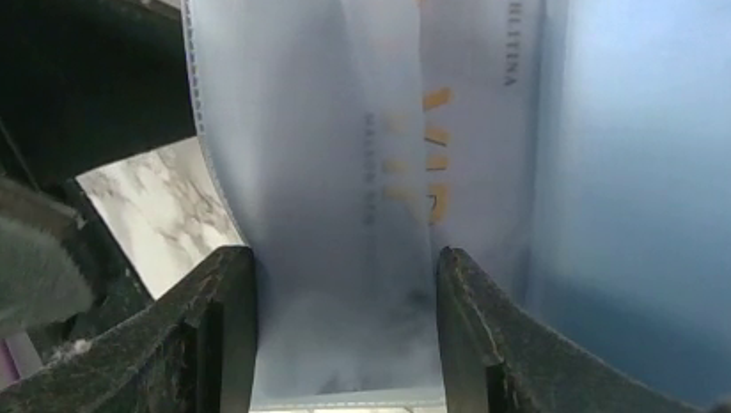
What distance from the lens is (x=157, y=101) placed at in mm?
169

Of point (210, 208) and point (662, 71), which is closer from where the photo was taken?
point (662, 71)

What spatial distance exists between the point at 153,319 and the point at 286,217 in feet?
0.13

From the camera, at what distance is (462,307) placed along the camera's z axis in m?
0.11

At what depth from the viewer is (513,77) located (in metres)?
0.14

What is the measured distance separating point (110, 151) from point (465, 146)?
8.6 cm

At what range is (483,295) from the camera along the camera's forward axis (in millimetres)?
112

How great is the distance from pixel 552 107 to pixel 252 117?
0.05m

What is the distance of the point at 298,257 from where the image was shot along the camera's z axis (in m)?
0.14

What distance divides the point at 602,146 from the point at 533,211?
0.075 feet

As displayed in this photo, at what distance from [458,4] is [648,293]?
2.28 inches

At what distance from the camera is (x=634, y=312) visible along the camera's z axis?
0.426 ft

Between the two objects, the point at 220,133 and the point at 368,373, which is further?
the point at 368,373

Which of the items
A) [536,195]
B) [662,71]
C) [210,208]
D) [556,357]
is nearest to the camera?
[556,357]

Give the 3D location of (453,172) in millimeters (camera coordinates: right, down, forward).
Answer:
(16, -6, 142)

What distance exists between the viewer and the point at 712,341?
12.0cm

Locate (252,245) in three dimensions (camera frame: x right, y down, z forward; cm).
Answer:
(-2.1, 0.7, 14.4)

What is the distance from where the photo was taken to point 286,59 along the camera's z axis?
0.13 m

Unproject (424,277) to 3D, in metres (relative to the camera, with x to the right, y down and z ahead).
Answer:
(0.012, 0.014, 0.150)

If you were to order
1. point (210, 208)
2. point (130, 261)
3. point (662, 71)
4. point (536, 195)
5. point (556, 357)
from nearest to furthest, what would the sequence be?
1. point (556, 357)
2. point (662, 71)
3. point (536, 195)
4. point (210, 208)
5. point (130, 261)

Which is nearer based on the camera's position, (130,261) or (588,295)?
(588,295)

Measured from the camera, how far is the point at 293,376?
0.512 feet

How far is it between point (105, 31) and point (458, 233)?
85 mm
